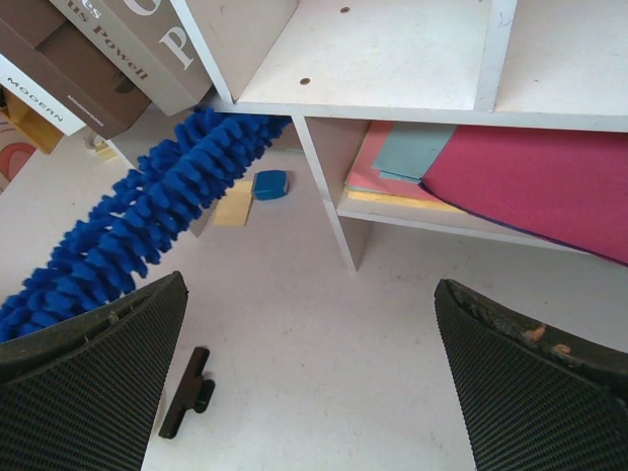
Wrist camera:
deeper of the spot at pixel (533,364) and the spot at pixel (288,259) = spot at pixel (288,259)
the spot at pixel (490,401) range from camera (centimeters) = 10.4
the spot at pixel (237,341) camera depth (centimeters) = 47.3
